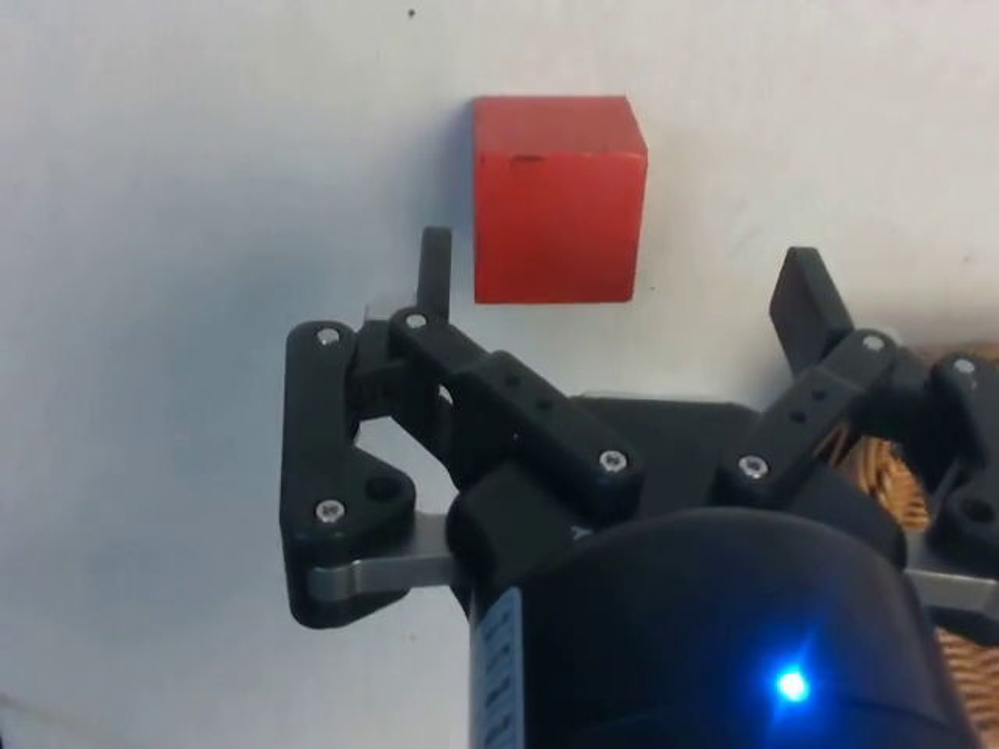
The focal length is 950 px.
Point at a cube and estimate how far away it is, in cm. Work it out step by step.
Position in the image: (558, 197)
Edge pixels: (560, 97), (560, 303)
Apparent size = 303 - 97 = 206 px
Actual size ≈ 6.6 cm
Depth = focal length * actual size / apparent size = 950 * 6.6 / 206 = 30.4 cm
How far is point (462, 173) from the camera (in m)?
0.322
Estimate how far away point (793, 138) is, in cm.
32.0
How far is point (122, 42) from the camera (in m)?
0.295
